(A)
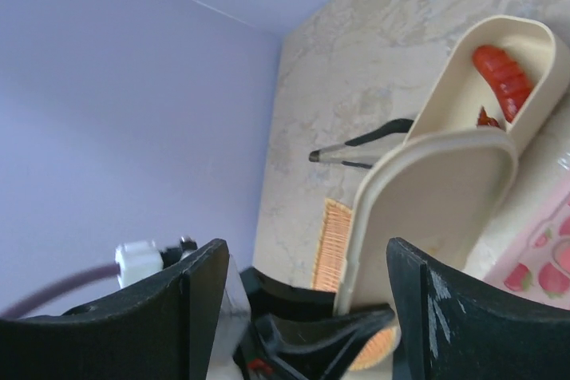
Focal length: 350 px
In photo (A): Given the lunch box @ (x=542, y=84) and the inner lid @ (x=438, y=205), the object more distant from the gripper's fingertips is the lunch box.
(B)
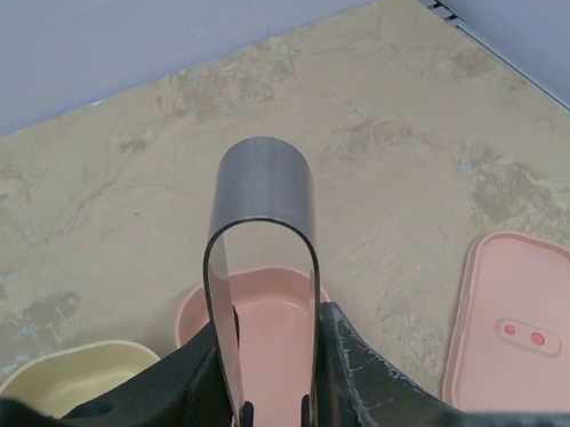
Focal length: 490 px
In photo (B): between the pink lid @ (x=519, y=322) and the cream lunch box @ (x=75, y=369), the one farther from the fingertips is the pink lid.
